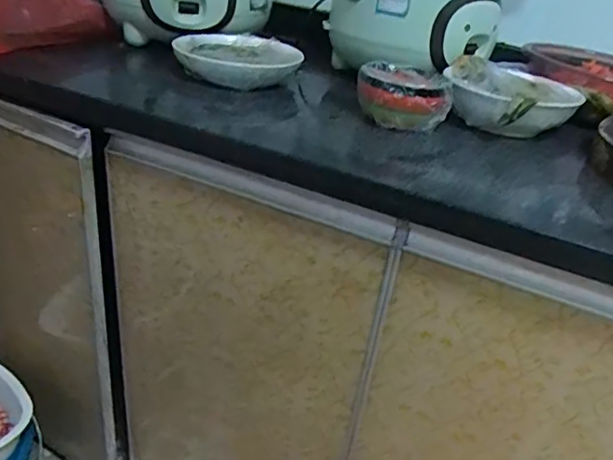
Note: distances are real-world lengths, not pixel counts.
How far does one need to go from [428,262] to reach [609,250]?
0.570ft

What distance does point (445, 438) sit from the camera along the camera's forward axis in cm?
66.5

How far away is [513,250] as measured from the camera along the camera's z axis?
0.509 meters

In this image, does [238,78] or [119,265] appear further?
[119,265]

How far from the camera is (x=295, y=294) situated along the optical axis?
67.6 centimetres

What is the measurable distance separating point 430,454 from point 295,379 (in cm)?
19.9

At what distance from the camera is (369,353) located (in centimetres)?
65.8

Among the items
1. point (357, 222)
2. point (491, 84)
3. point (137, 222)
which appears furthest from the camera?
point (137, 222)

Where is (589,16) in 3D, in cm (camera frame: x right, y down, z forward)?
(45.9, -34.7, 87.0)

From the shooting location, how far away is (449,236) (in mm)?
535

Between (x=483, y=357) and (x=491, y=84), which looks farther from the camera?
(x=491, y=84)

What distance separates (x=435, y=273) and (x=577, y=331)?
14.7 centimetres

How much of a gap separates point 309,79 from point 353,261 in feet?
1.269

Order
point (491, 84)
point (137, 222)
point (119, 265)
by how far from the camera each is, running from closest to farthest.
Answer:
point (491, 84) < point (137, 222) < point (119, 265)

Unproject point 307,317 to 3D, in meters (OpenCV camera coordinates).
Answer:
(0.002, 0.112, 0.685)

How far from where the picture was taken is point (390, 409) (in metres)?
0.684

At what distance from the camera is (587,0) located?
86.0 cm

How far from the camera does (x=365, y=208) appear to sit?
57.6cm

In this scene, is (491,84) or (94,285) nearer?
(491,84)

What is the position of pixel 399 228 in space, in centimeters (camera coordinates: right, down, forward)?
(9.8, -0.1, 56.7)

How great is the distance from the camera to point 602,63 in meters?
0.831

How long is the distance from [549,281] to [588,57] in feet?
1.663

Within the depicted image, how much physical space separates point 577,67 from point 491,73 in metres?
0.233
